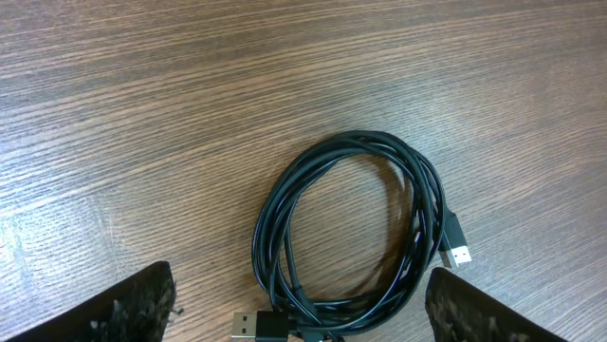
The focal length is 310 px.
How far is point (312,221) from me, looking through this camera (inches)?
Approximately 7.6 inches
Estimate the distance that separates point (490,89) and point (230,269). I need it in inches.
Approximately 9.3 inches
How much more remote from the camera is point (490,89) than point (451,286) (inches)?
Approximately 6.4 inches
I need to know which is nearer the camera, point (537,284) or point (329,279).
Point (329,279)
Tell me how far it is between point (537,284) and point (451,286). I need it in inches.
Approximately 10.0 inches
